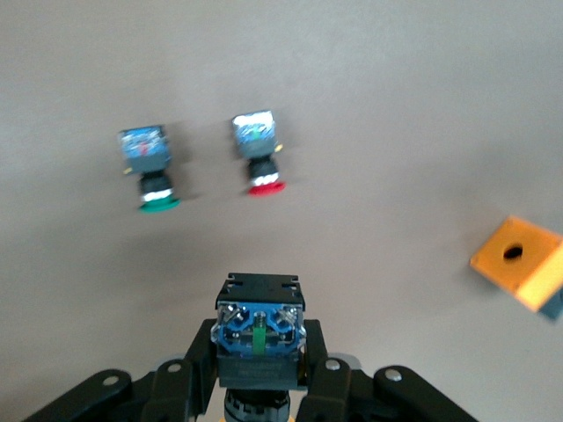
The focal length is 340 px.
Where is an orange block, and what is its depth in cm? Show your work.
Location: (521, 258)
Endpoints: (504, 289), (547, 230)
Apparent size = √((547 - 504)² + (289 - 230)²) = 73 px
Actual size ≈ 7.5 cm
Distance from the camera = focal length × actual size / apparent size = 340 × 7.5 / 73 = 34.9 cm
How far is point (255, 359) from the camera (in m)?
0.135
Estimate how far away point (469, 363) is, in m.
0.461
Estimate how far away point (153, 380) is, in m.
0.115
